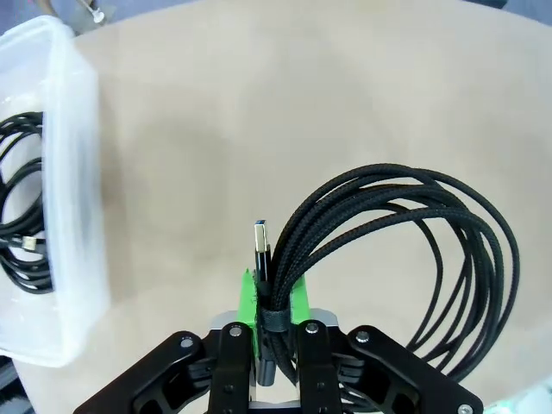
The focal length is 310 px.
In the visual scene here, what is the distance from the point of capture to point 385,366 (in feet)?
0.291

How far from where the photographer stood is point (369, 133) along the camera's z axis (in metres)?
0.315

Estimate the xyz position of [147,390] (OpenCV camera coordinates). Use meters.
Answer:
(-0.039, 0.054, 0.080)

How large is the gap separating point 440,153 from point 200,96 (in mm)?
274

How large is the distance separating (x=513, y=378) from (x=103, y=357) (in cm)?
59.7

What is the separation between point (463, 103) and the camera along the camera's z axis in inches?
12.31

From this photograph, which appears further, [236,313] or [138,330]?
[138,330]

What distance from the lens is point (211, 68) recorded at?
31.2 centimetres

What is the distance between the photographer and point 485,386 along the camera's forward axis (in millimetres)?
333

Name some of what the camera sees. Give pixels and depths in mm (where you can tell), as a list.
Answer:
- bin wall (73, 216): 243 mm
- coiled black cable (413, 258)

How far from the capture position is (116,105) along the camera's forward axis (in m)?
0.313

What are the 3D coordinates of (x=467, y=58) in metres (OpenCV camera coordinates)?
(0.245, -0.197, 0.309)

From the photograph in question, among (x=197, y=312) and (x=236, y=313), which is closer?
(x=236, y=313)

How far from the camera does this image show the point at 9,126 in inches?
10.03

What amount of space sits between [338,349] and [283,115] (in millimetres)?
261

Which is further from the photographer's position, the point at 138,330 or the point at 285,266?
the point at 138,330

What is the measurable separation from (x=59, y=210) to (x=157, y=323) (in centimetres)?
17.4

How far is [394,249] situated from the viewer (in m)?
0.322
